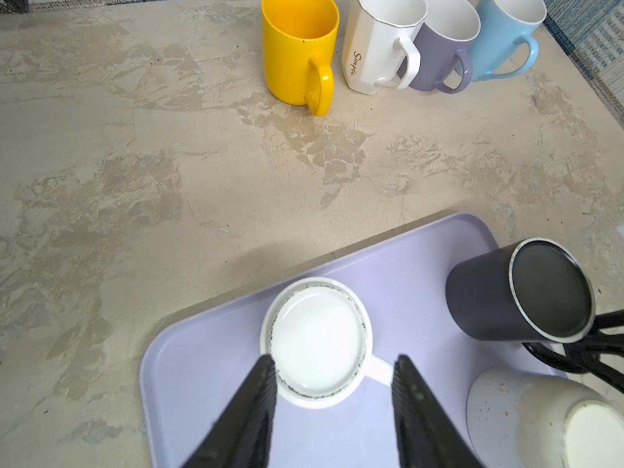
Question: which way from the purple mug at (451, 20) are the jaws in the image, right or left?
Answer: Left

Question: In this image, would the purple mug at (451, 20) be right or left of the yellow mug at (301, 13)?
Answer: Right

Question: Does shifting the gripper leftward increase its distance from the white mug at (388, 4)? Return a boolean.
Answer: True

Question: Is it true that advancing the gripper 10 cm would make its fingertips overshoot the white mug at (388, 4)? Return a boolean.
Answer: False

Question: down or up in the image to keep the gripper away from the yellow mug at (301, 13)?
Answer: Down

